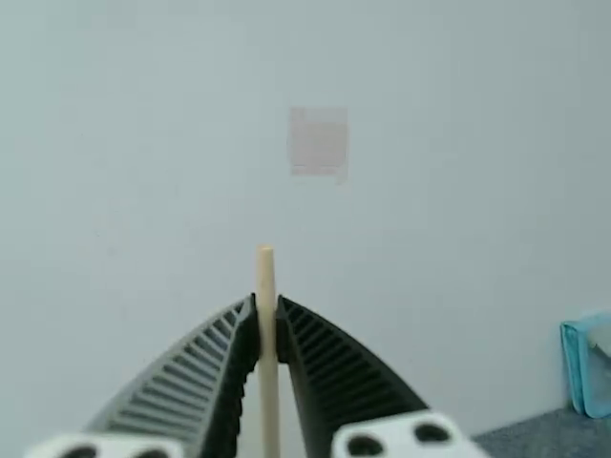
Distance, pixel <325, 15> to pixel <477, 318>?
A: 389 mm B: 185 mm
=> A
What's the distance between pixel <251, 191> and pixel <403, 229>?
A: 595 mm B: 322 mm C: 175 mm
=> C
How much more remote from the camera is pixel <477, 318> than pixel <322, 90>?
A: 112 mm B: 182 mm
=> A
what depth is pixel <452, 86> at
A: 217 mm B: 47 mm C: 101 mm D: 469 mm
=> D
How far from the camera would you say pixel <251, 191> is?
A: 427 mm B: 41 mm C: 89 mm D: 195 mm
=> A
